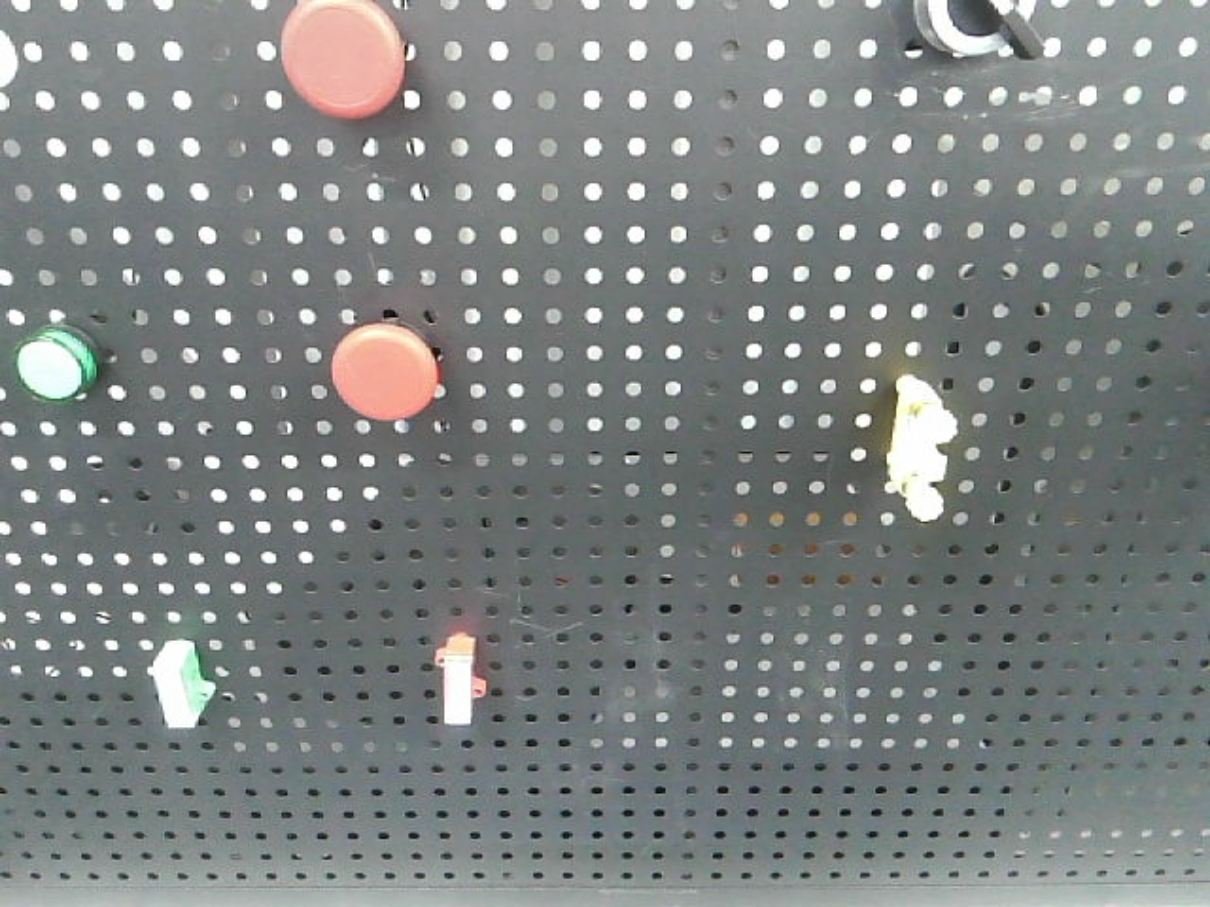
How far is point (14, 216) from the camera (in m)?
0.34
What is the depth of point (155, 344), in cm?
36.5
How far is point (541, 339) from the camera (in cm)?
36.5
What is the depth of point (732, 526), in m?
0.41
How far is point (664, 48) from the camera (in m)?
0.32
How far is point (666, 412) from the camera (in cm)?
38.1
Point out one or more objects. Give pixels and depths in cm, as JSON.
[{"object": "yellow toggle handle", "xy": [927, 422], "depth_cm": 34.4}, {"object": "black perforated pegboard panel", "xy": [672, 271], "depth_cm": 35.3}, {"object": "green round push button", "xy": [53, 363], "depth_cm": 35.2}]
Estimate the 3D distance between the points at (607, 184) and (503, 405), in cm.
9.8
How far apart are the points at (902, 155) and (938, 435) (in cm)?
10.3
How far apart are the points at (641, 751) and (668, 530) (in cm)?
12.7
